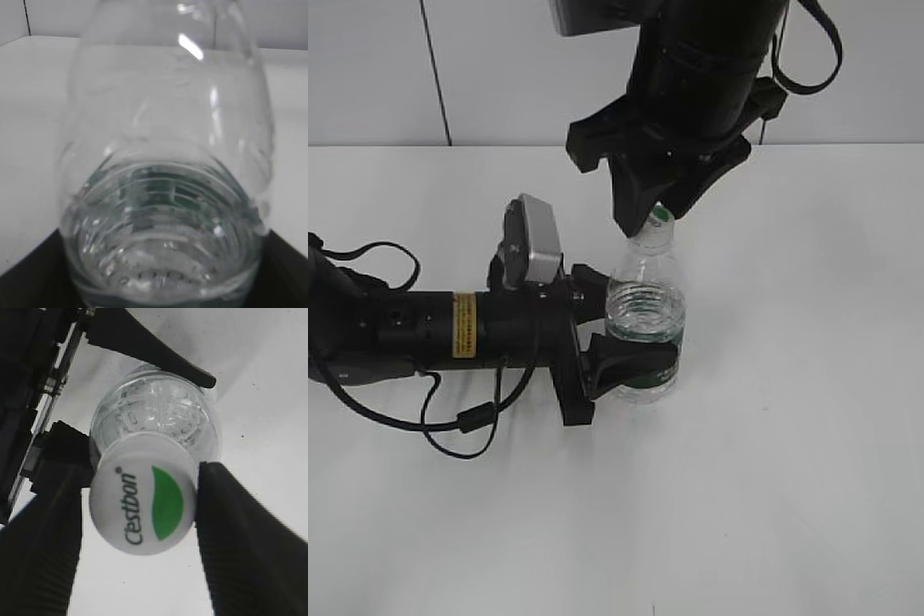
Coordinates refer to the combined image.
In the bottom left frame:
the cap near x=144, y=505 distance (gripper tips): 0.8cm.
